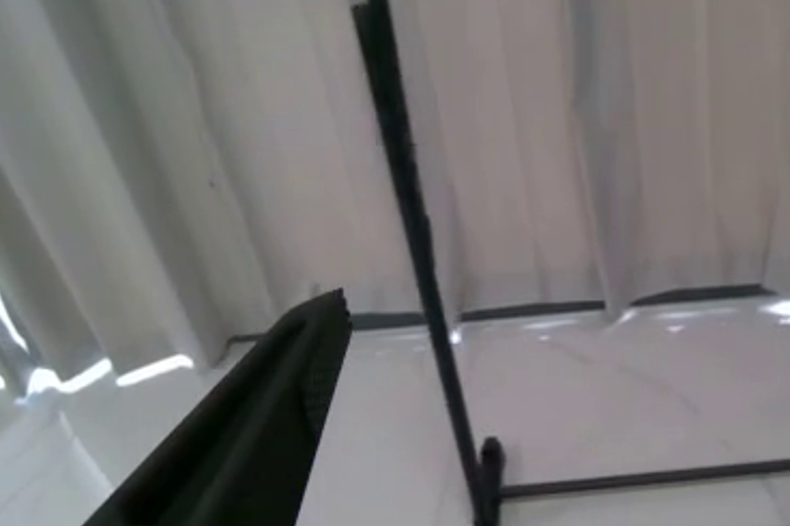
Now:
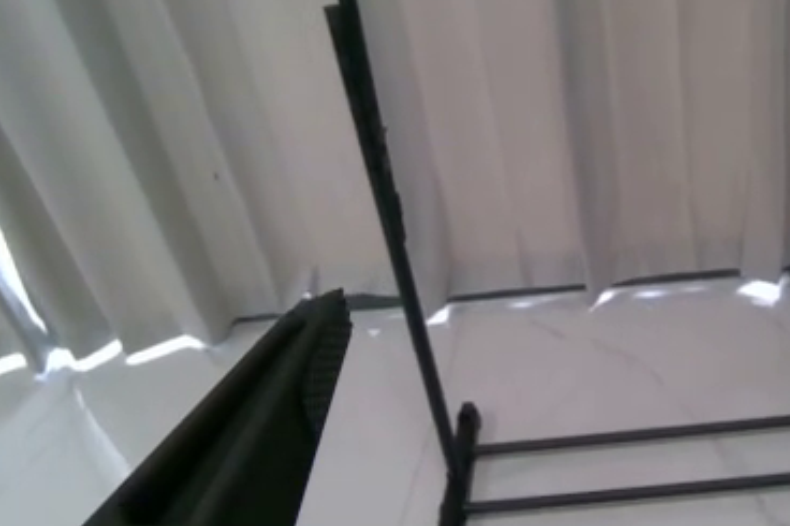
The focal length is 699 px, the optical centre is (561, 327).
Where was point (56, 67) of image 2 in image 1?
[39, 68]
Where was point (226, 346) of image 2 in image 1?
[223, 367]
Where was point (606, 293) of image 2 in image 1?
[627, 311]
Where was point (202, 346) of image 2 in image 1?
[197, 366]
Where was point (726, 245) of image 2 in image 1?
[753, 261]
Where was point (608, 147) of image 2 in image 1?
[636, 158]
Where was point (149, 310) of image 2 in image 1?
[140, 327]
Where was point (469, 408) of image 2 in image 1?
[492, 444]
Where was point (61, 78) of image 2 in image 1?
[44, 79]
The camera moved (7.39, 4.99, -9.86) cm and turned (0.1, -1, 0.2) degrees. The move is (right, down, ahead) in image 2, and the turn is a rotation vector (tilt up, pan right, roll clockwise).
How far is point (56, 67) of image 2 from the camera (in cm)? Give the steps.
In image 1: (39, 68)
Lens distortion: too large to triangulate
Depth ~ 134.9 cm
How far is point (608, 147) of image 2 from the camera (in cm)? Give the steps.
In image 1: (636, 158)
Lens distortion: small
Corrected for the turn = (636, 158) rotated by (-0.1, 1, -0.2) degrees = (648, 159)
Disparity in x = 648 - 608 = 40 px
Pixels from centre = 648 - 561 = 87 px
Depth = (focal length * move right - pixels from centre * move ahead) / disparity = (699 * 7.39 - 87 * (-9.86)) / 40 = (5165.61 - (-857.82)) / 40 = 6023.43 / 40 = 150.6 cm
